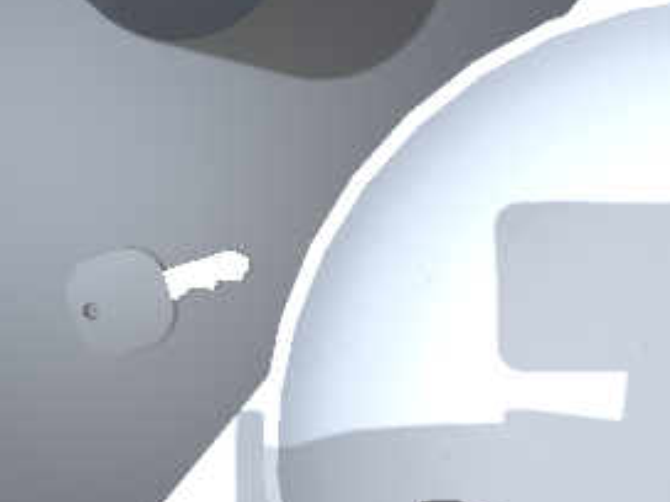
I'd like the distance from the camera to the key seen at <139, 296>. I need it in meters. 0.277 meters
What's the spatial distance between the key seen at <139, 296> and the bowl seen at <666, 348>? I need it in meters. 0.122 meters
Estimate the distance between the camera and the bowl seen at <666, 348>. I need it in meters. 0.283 meters
